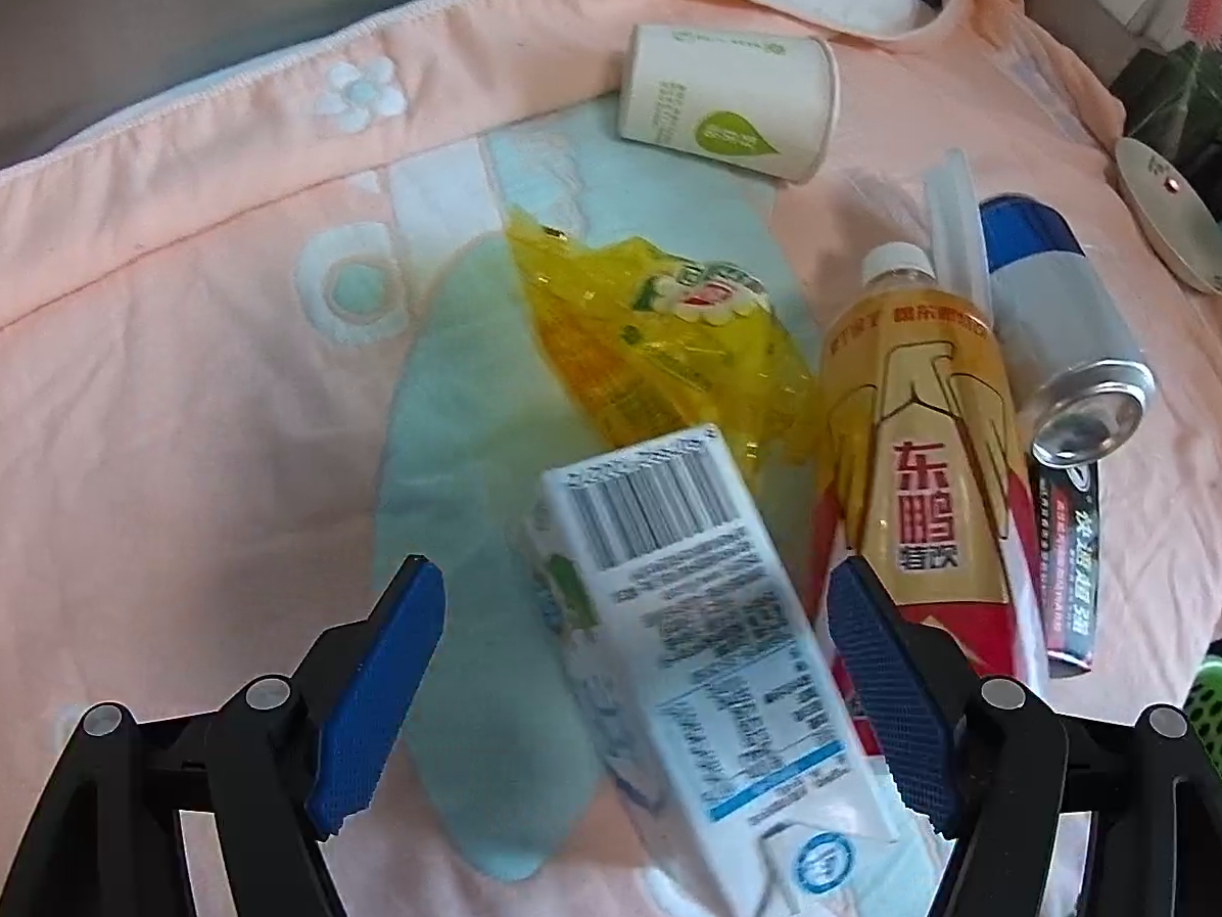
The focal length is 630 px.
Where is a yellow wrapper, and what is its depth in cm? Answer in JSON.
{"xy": [644, 345], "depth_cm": 16.8}
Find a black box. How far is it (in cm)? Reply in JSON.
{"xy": [1068, 549], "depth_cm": 20.4}
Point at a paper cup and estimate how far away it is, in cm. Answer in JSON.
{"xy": [725, 99], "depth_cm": 22.9}
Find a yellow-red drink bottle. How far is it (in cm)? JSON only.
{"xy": [920, 457], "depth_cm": 15.5}
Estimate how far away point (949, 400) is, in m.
0.16
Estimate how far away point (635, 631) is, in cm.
11.3
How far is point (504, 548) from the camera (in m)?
0.17
